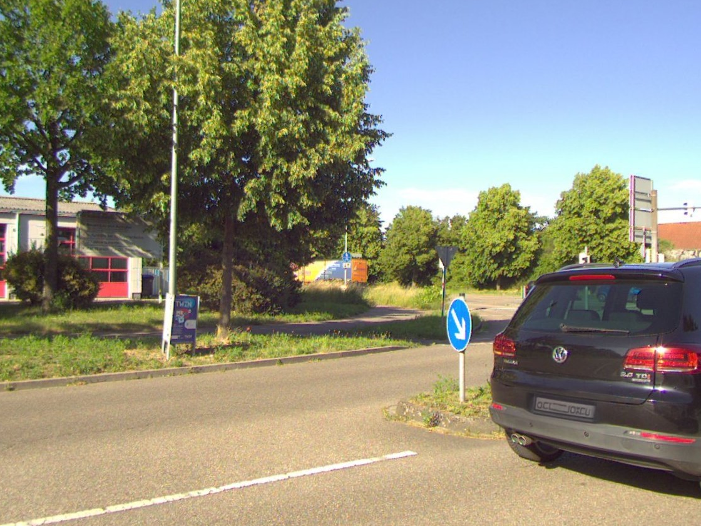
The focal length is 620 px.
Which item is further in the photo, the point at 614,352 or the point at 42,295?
the point at 42,295

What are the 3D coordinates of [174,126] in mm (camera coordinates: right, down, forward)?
(-3766, -2805, 12837)

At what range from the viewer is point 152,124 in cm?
1154

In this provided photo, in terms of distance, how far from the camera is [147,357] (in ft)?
34.7

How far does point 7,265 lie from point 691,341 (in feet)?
63.0

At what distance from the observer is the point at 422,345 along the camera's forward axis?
1512cm

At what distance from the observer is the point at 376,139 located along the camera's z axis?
1354 cm

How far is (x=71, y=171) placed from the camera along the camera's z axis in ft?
66.1

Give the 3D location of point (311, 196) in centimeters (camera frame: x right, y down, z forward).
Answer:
(-80, -127, 1238)

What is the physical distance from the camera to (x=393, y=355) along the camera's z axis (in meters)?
12.9

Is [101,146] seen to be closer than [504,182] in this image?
Yes

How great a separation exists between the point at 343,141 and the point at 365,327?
26.6ft

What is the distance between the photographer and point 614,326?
428cm

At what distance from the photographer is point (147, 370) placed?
399 inches

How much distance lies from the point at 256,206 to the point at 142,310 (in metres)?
7.49

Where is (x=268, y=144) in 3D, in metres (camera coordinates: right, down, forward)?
(-1.60, -2.20, 11.79)

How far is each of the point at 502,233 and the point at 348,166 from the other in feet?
188

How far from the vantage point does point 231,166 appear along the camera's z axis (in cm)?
1219

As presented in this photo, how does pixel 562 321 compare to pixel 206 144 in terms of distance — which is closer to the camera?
pixel 562 321

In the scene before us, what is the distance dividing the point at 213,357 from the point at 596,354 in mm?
8288

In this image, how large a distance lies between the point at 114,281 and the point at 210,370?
22859 mm

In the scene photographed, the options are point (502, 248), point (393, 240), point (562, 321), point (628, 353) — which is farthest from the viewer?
point (393, 240)

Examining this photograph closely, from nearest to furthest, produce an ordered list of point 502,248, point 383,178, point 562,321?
point 562,321 < point 383,178 < point 502,248
